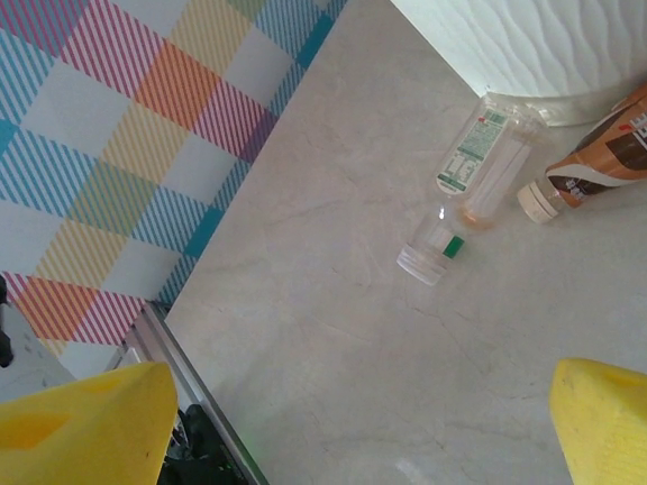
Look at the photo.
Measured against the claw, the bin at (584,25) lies right.
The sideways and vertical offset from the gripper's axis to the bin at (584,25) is 13.4 centimeters right and 6.0 centimeters up.
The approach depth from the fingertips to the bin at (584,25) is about 21.7 centimeters.
